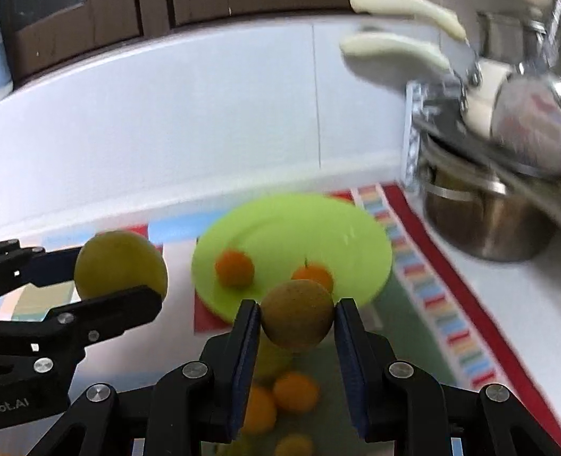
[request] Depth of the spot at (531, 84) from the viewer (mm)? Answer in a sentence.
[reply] The spot at (531, 84) is at a depth of 201 millimeters.
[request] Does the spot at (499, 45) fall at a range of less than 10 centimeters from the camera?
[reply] nope
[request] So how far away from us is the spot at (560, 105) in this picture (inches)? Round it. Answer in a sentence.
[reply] The camera is separated from the spot at (560, 105) by 7 inches.
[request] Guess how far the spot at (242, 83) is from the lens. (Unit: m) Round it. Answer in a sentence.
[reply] In camera coordinates, the spot at (242, 83) has a depth of 0.37 meters.
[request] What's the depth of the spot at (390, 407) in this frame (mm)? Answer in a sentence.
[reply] From the lens, the spot at (390, 407) is about 65 millimeters away.
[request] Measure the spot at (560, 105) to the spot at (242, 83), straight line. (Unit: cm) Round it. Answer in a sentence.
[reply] The Euclidean distance from the spot at (560, 105) to the spot at (242, 83) measures 35 centimeters.
